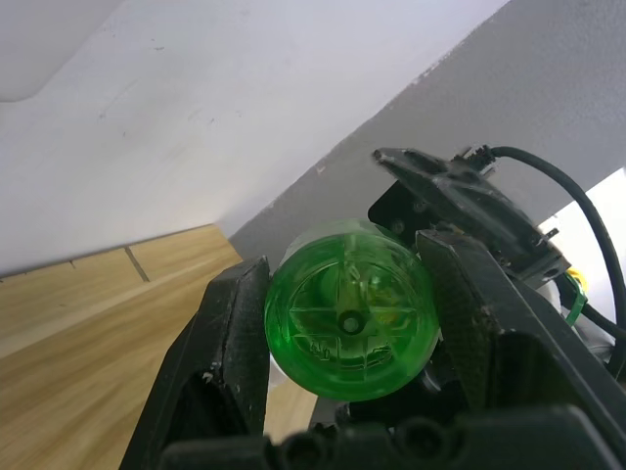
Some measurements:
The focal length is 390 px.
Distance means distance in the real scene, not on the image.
The distance separating point [274, 61] and point [12, 220] is roughly 222mm.
The camera is separated from point [149, 424] by 60mm.
Point [177, 113] lies at a distance from point [227, 102] of about 49mm.
